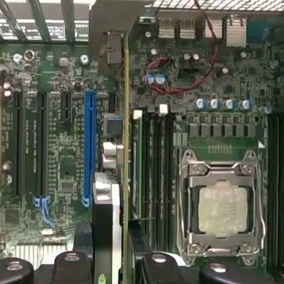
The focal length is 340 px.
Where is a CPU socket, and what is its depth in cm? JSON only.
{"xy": [221, 204], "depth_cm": 29.3}
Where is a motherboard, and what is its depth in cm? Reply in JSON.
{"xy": [53, 88], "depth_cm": 29.6}
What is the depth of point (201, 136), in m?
0.298
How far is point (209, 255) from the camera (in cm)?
29.6
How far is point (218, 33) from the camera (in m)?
0.273
